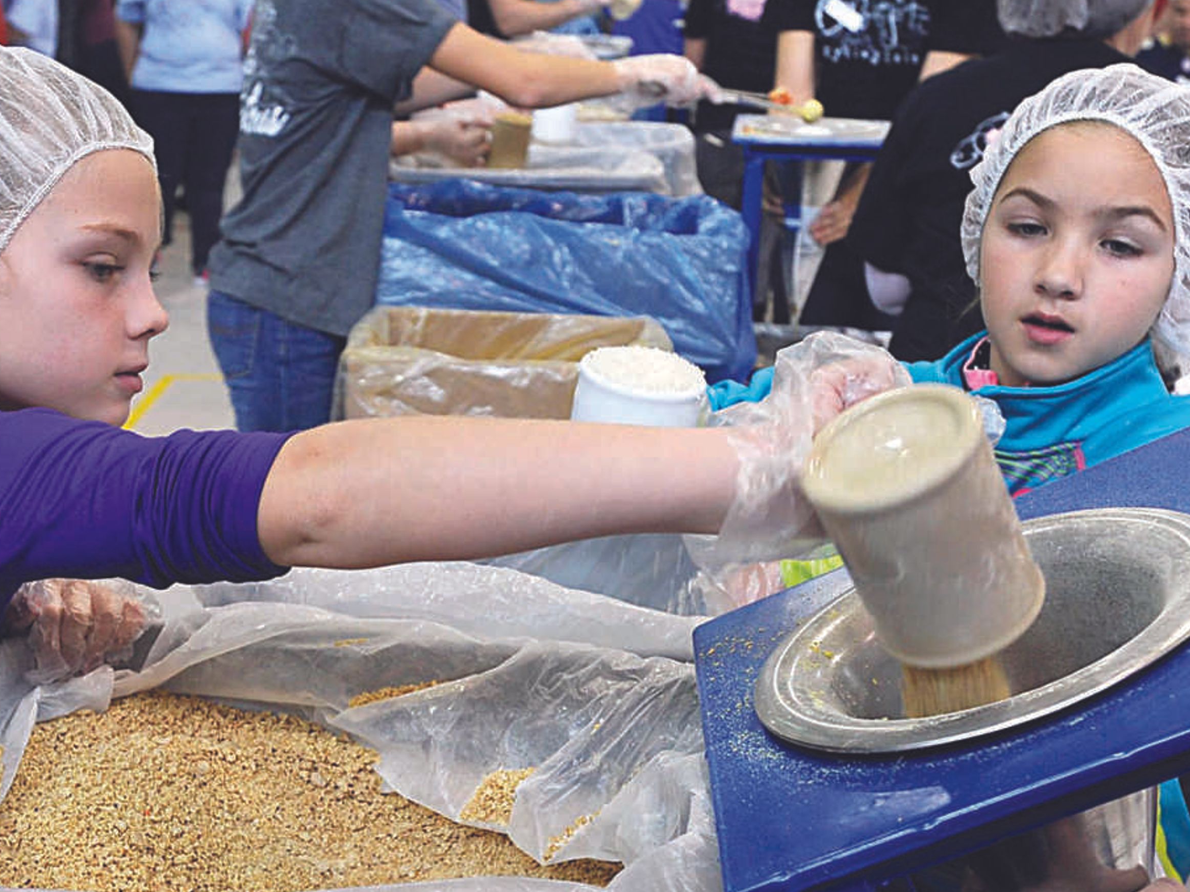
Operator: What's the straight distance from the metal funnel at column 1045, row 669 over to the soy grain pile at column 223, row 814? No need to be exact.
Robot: 0.6 metres
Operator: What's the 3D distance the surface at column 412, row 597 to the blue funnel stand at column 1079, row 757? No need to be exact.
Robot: 0.7 metres
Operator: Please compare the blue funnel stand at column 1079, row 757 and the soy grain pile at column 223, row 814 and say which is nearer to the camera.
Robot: the blue funnel stand
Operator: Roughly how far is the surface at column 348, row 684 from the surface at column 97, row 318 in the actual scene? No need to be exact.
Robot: 0.4 metres
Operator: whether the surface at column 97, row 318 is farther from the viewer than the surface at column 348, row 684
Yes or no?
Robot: no
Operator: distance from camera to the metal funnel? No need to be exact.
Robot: 1.2 metres
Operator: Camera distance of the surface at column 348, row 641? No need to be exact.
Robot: 1.6 metres
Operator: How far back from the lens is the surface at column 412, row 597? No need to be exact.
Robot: 1.6 metres
